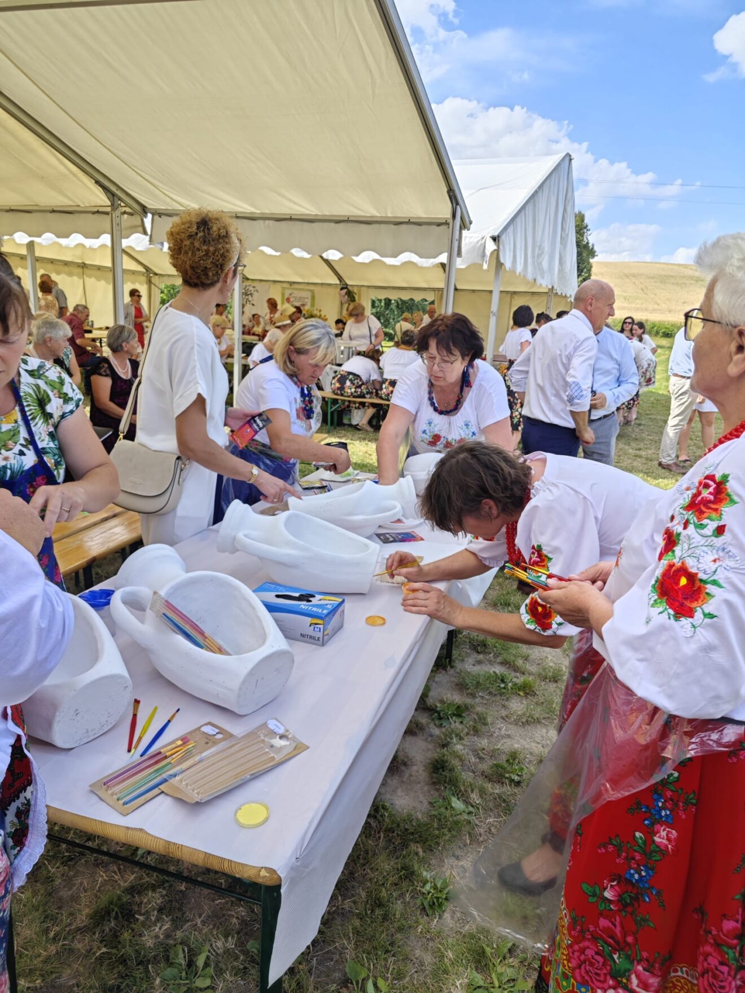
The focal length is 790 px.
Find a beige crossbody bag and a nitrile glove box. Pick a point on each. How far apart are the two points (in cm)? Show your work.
Beige crossbody bag: pixel (145, 463), depth ≈ 240.1 cm
Nitrile glove box: pixel (303, 612), depth ≈ 183.8 cm
Gap in the image plane ≈ 64.8 cm
Depth gap = 240.1 - 183.8 = 56.3 cm
Distance = √(gap in the image plane² + depth gap²) = √(64.8² + 56.3²) = 85.8 cm
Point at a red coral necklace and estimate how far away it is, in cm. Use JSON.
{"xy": [513, 539], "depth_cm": 193.2}
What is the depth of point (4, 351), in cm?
139.0
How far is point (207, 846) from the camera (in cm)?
128.7
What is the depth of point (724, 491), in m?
1.18
